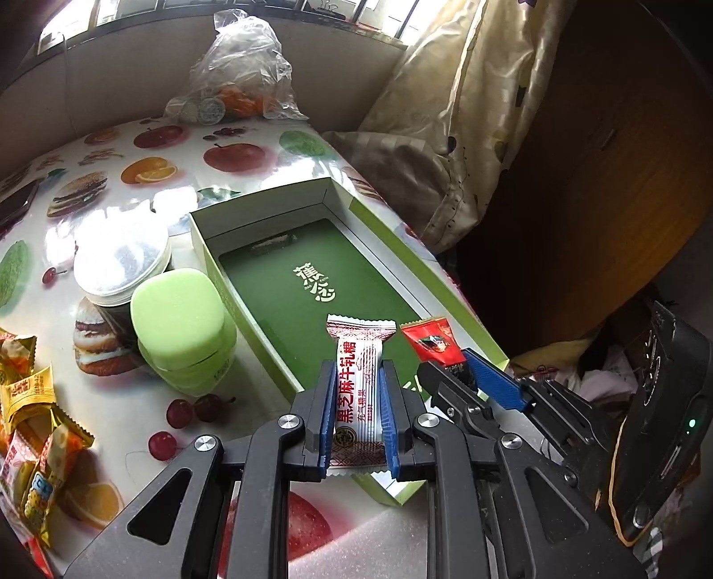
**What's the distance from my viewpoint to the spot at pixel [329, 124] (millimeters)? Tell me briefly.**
It's roughly 582 mm from the lens.

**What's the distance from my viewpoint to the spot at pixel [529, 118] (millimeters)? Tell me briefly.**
It's roughly 414 mm from the lens.

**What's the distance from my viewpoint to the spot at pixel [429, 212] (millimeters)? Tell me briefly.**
It's roughly 581 mm from the lens.

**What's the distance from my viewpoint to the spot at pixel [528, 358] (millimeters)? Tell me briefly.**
It's roughly 765 mm from the lens.

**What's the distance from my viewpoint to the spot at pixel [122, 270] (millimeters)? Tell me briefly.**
It's roughly 110 mm from the lens.

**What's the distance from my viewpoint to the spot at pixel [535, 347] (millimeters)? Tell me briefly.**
It's roughly 818 mm from the lens.

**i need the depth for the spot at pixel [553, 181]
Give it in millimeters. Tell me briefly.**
Around 593 mm.

